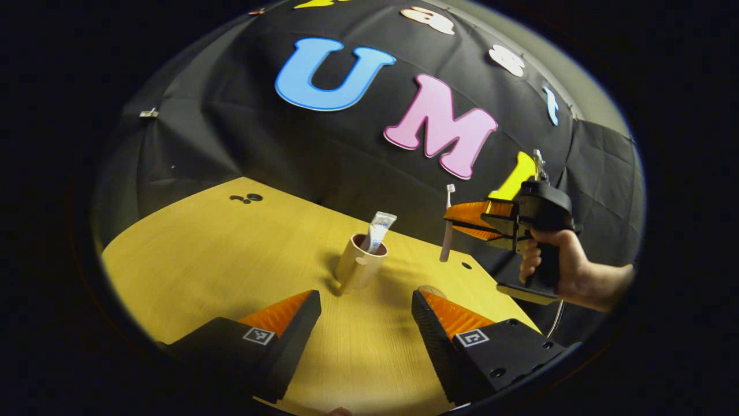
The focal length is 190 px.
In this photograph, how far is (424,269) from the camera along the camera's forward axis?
498 mm

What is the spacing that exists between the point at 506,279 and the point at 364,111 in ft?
3.710

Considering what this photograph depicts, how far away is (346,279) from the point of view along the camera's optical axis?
0.895ft

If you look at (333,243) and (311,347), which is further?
(333,243)

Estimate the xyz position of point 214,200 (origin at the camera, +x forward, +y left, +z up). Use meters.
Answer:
(0.357, 0.403, 0.038)

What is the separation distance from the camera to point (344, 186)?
59.6cm

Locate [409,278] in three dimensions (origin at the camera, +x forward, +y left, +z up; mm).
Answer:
(426, -100, -184)

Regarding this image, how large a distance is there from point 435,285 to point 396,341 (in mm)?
244

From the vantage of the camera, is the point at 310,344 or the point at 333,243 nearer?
the point at 310,344

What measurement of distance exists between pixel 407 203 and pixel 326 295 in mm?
458

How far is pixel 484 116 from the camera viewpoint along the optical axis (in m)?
0.474

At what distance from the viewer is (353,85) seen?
413 mm

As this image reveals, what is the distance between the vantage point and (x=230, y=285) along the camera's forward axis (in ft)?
0.648

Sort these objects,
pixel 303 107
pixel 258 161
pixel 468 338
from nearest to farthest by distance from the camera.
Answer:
pixel 468 338
pixel 303 107
pixel 258 161

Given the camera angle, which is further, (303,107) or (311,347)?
(303,107)

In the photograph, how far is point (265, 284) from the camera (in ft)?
0.786

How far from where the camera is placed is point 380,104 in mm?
454

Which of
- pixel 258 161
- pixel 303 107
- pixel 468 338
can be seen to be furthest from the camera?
pixel 258 161

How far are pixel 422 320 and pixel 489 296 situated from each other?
553mm

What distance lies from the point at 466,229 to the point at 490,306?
0.441 meters

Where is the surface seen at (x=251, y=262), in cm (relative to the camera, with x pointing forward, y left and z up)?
(26.7, 20.6, -9.6)

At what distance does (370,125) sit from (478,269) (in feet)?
2.450

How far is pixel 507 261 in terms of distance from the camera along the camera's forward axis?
2.592 ft
